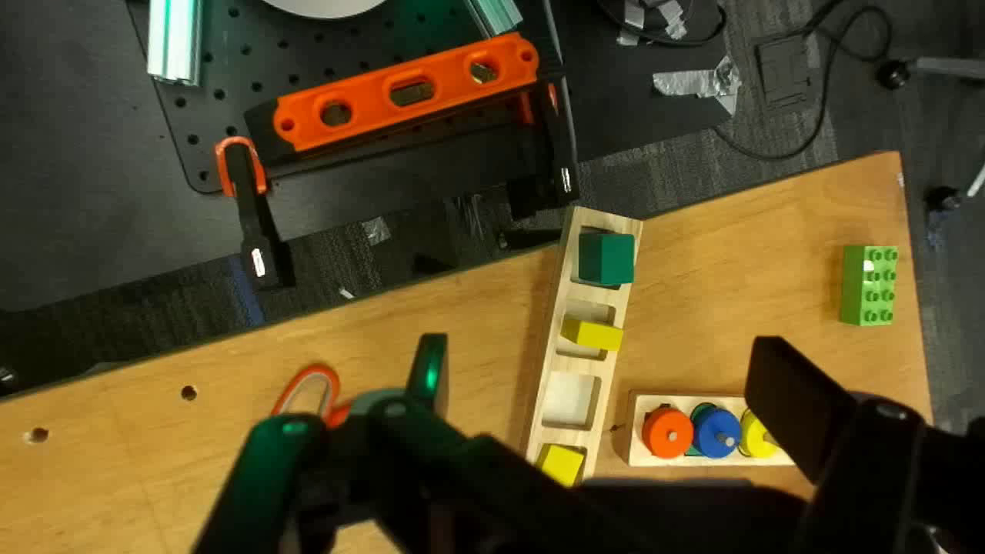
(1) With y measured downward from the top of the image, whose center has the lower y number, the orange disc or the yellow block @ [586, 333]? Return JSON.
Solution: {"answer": "the yellow block"}
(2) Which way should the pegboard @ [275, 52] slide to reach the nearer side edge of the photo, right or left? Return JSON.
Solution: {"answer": "left"}
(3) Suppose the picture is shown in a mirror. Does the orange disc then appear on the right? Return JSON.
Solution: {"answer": "no"}
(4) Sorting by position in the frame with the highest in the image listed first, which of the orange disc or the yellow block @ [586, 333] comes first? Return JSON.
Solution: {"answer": "the yellow block"}
